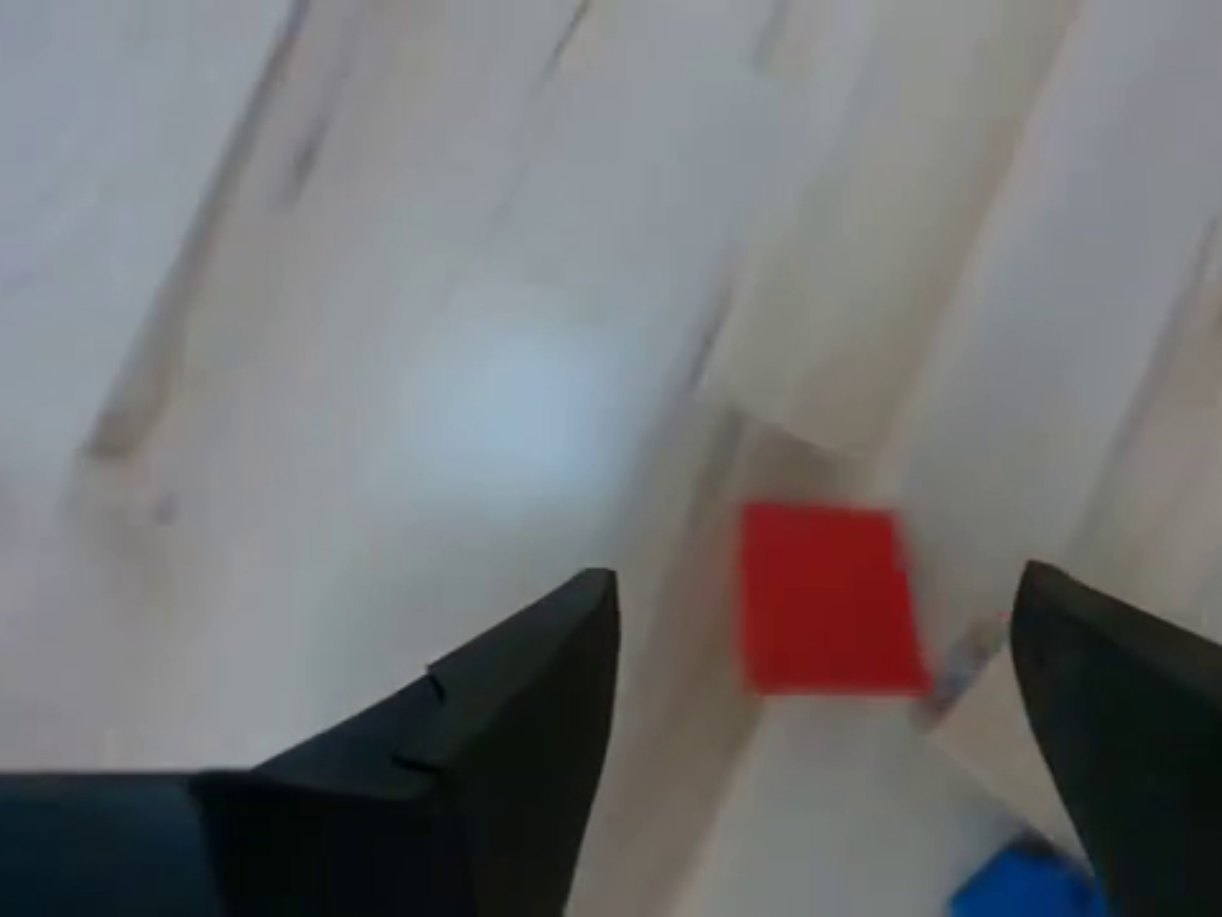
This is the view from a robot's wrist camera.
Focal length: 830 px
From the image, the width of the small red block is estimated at 3.2 centimeters.
